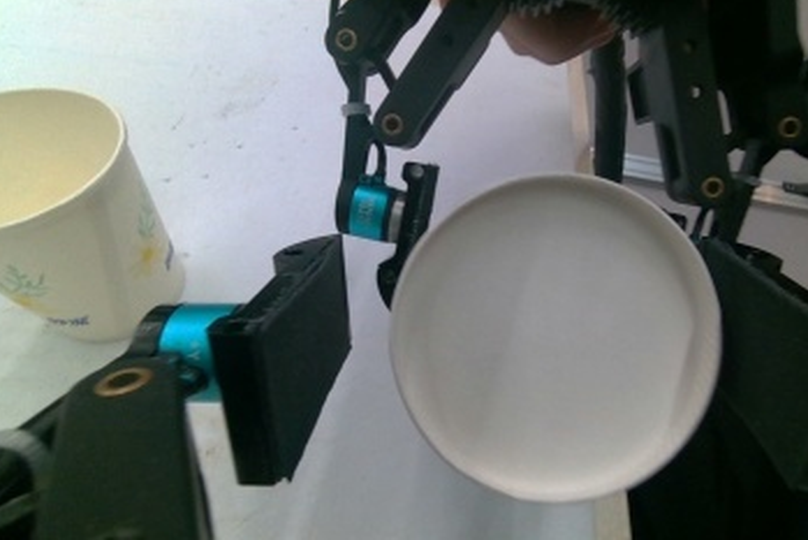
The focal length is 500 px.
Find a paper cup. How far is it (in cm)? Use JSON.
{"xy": [79, 260], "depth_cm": 16.9}
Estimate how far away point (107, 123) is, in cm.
18.2
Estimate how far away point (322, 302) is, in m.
0.091
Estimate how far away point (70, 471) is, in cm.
4.9
